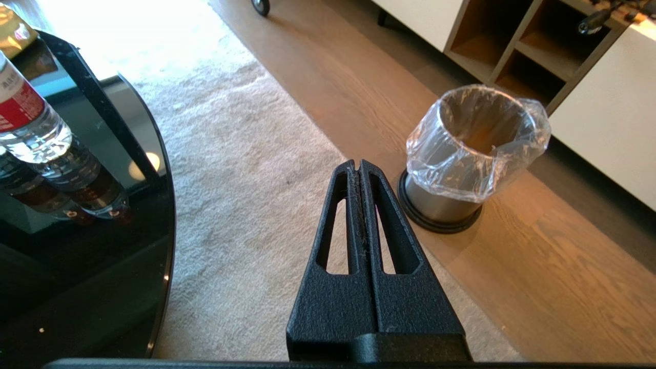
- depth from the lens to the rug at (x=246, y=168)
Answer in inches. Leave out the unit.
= 36.9
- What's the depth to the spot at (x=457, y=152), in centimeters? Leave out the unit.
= 61.5
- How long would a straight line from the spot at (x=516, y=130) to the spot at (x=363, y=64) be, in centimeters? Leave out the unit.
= 65.0
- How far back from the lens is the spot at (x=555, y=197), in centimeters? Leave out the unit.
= 93.2
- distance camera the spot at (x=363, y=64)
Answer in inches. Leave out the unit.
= 46.7
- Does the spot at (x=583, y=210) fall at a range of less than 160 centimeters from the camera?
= yes
